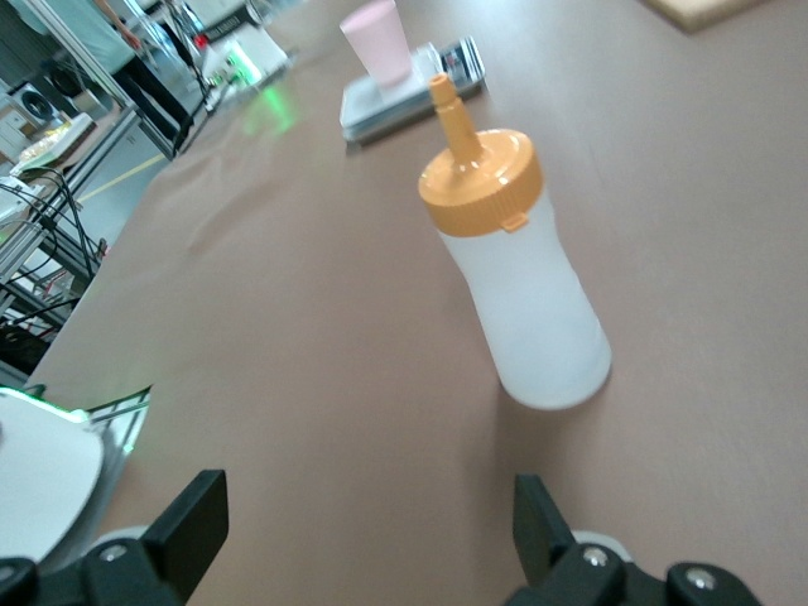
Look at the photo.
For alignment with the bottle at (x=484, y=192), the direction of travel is right.
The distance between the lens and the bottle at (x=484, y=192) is 20 cm.
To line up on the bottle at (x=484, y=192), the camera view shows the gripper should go up.
